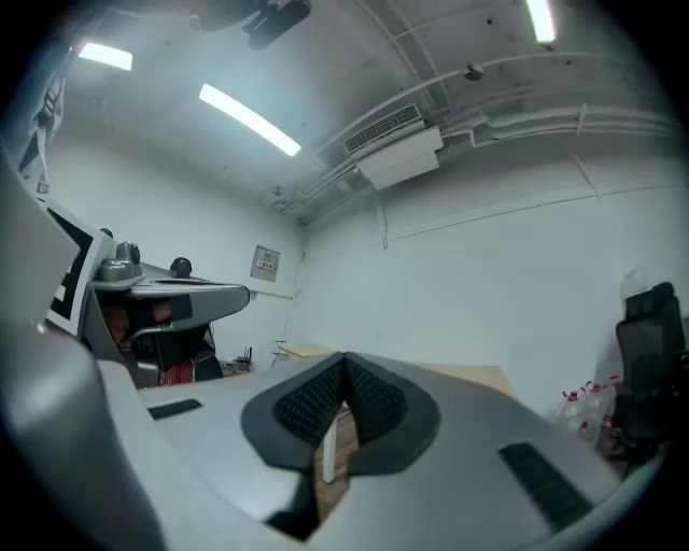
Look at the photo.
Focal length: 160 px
**Question:** Depth to the table near (474, 372), please. (Unit: cm) Number only.
**Answer:** 90

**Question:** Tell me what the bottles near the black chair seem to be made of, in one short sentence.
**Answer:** They seem to be made of clear plastic.

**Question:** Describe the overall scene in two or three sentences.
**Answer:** A fisheye view shows an indoor room with plain white walls, bright ceiling lights and exposed pipes running near an air conditioning unit. Grey gripper jaws with dark textured pads fill the foreground, with light wooden surfaces visible beyond them. A black office chair and some clear bottles with red caps stand on the right, while more grey machinery is on the left.

**Question:** How far do you reckon the table near (474, 372) is from the point at (345, 258), in cm? Number only.
**Answer:** 186

**Question:** Find the depth of the point at (432, 241). (Unit: cm) Number only.
**Answer:** 150

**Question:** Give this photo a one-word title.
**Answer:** Workshop

**Question:** Along the viewing direction, how far away is the point at (341, 203), in cm? Number only.
**Answer:** 242

